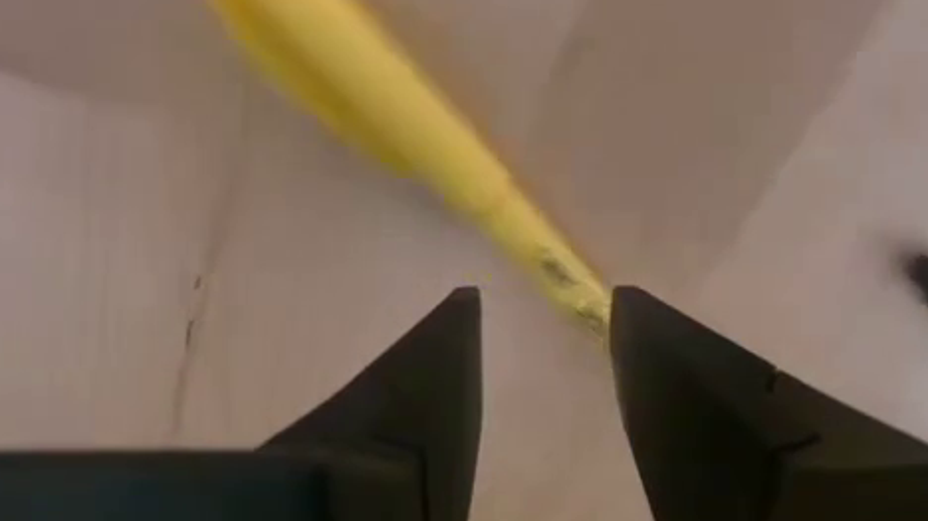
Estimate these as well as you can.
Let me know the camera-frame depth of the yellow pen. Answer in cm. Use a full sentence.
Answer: Measured from the camera, the yellow pen is 9.1cm away.
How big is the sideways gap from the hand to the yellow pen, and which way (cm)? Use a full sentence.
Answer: To be in line with the yellow pen, the fingertips should slide 2.6cm left.
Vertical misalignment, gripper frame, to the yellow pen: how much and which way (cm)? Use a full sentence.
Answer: On the wrist cam picture, the yellow pen is away from where the fingers aim, vertically, by 4.2cm up.
